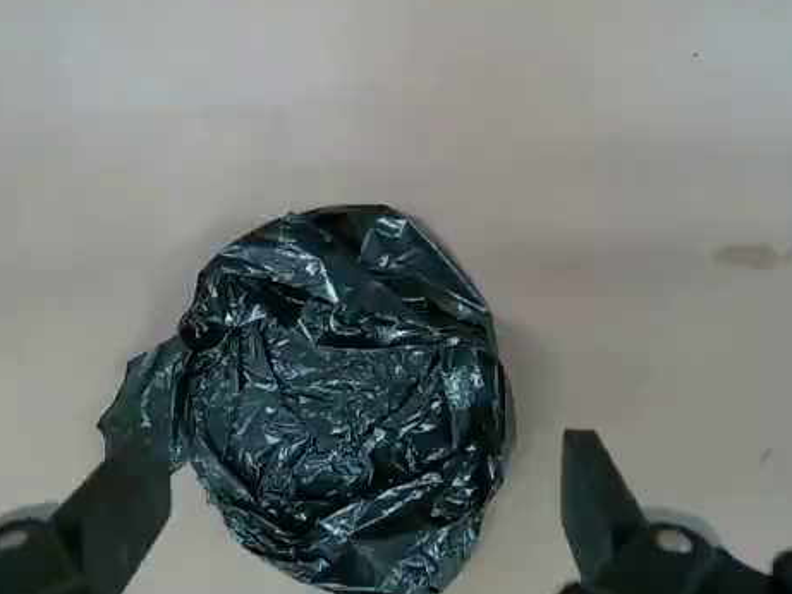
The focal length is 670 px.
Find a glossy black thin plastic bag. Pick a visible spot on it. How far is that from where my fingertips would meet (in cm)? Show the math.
Where the fingertips would meet: pixel (369, 440), depth ≈ 15.6 cm
Glossy black thin plastic bag: pixel (327, 385), depth ≈ 63.5 cm
Ahead = object depth - fingertip depth = 63.5 - 15.6 = 47.9 cm
Right of the fingertips ≈ -6.6 cm
Down from the fingertips ≈ 10.3 cm
Distance = √(ahead² + right² + down²) = √(47.9² + (-6.6)² + 10.3²) = 49.4 cm
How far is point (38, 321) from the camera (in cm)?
64.9
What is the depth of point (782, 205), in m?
0.61
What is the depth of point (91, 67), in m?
0.60
